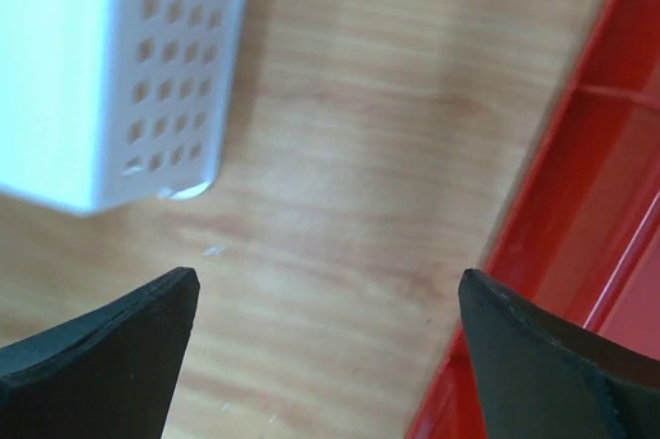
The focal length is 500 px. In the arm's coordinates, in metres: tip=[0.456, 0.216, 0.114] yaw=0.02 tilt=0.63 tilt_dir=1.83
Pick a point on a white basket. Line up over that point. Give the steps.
White basket: pixel (90, 23)
Spot straight below the gripper: (368, 206)
Offset right in the image ≈ -0.079 m
Offset up in the image ≈ 0.076 m
Image right, in the arm's axes = (cos(yaw), sin(yaw)) = (cos(0.02), sin(0.02)) = (1.000, 0.020)
Image up, in the arm's axes = (-sin(yaw), cos(yaw)) = (-0.020, 1.000)
Move = offset right × image right + offset up × image up = -0.079 × (1.000, 0.020) + 0.076 × (-0.020, 1.000) = (-0.081, 0.074) m
Target = tip + move = (0.456, 0.216) + (-0.081, 0.074) = (0.375, 0.290) m
Distance to move = √((-0.081)² + 0.074²) = 0.110 m
Lined up to begin with (within 0.02 m)? 0.110 ≥ 0.02, so no
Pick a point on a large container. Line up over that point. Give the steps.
Large container: pixel (629, 235)
Spot straight below the gripper: (368, 206)
Offset right in the image ≈ 0.119 m
Offset up in the image ≈ -0.007 m
Image right, in the arm's axes = (cos(yaw), sin(yaw)) = (cos(0.02), sin(0.02)) = (1.000, 0.020)
Image up, in the arm's axes = (-sin(yaw), cos(yaw)) = (-0.020, 1.000)
Move = offset right × image right + offset up × image up = 0.119 × (1.000, 0.020) + (-0.007) × (-0.020, 1.000) = (0.119, -0.005) m
Target = tip + move = (0.456, 0.216) + (0.119, -0.005) = (0.575, 0.211) m
Distance to move = √(0.119² + (-0.005)²) = 0.119 m
Lined up to begin with (within 0.02 m)? 0.119 ≥ 0.02, so no
